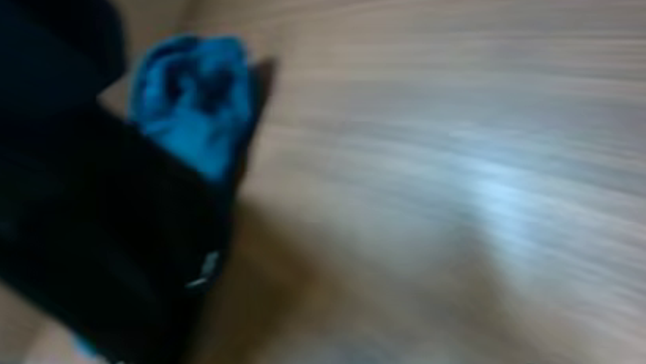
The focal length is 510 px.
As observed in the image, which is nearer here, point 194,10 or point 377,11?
point 377,11

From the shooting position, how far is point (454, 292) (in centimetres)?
31.9

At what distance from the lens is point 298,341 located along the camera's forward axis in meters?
0.409

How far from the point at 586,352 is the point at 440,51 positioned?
0.827 ft

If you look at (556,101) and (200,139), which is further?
(200,139)

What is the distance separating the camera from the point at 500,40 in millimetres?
367

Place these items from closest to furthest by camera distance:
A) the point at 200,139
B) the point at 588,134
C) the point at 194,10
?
the point at 588,134
the point at 200,139
the point at 194,10

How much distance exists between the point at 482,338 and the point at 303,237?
0.198m

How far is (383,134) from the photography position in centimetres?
42.3

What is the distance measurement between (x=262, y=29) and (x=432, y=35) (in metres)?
0.309

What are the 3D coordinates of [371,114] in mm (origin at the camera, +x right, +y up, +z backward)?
(42, 58, -445)

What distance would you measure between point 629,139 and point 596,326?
104 mm

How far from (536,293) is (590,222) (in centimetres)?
4.9

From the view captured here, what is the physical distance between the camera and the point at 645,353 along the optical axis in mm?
230

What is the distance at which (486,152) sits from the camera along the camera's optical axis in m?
0.341

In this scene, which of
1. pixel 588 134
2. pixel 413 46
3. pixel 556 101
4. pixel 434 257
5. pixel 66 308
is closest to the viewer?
pixel 588 134

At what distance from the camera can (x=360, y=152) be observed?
43.8 centimetres

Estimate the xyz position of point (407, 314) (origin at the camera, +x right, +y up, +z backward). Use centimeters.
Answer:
(5.7, -8.9, -33.9)

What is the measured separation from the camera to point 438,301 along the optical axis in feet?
1.066

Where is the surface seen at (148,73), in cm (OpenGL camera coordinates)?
(-20.2, 12.6, -60.9)

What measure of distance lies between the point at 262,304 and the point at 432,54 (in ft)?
0.861

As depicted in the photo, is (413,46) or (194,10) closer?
(413,46)

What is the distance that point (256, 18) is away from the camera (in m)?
0.697
